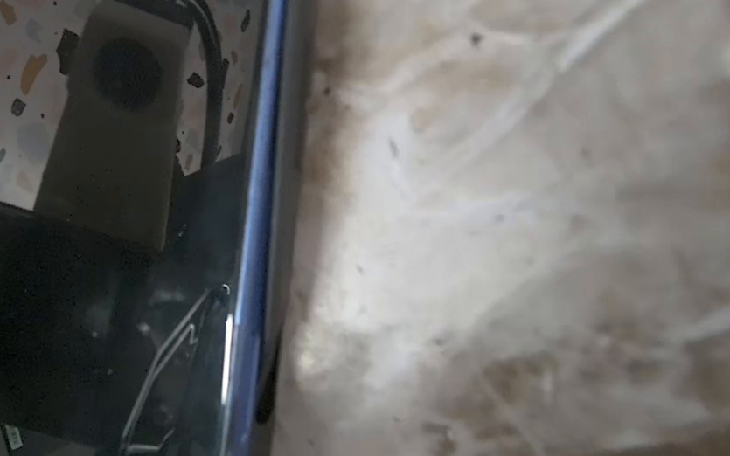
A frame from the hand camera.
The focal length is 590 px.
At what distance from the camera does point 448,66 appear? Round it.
It's 9cm away.
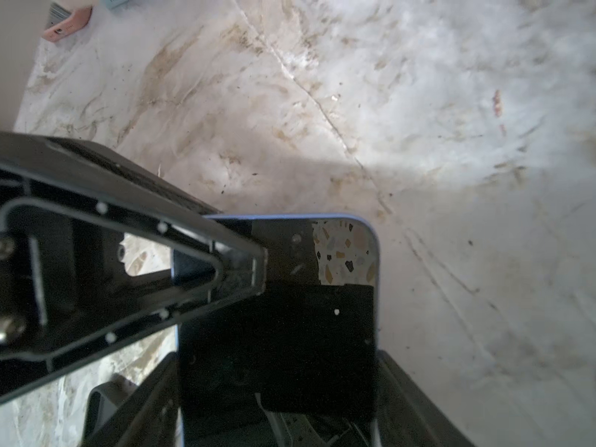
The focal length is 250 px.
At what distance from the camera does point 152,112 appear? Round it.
It's 17cm away.
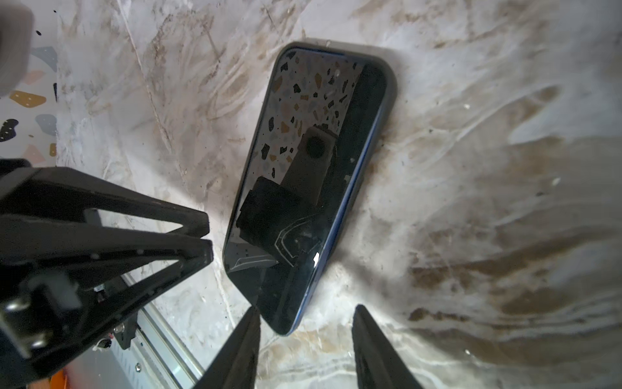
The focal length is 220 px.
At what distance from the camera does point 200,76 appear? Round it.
It's 18cm away.
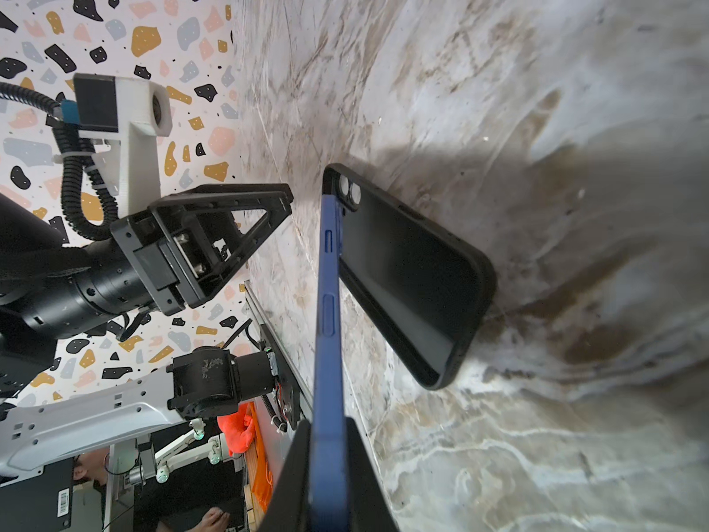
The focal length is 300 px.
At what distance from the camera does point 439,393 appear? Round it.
It's 16cm away.
